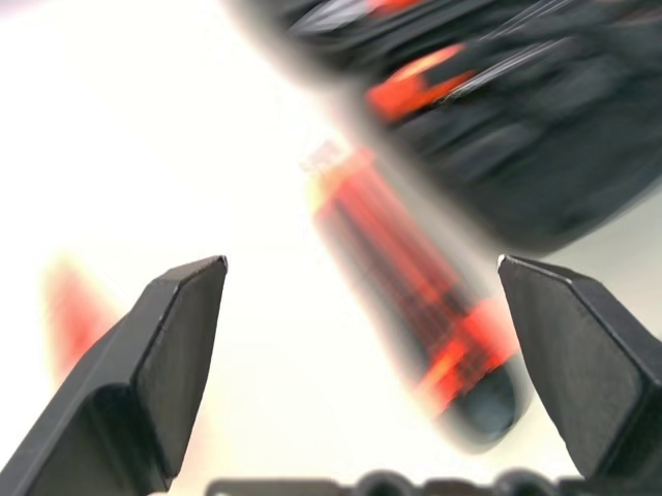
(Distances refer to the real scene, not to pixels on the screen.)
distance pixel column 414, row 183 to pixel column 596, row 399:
14.5 cm
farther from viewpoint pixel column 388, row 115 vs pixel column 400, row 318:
Pixel column 388, row 115
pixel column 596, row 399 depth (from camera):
6.6 cm
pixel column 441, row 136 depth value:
19.3 cm
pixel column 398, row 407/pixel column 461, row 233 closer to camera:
Pixel column 398, row 407
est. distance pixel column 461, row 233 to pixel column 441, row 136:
4.7 cm
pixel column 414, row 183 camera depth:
20.0 cm
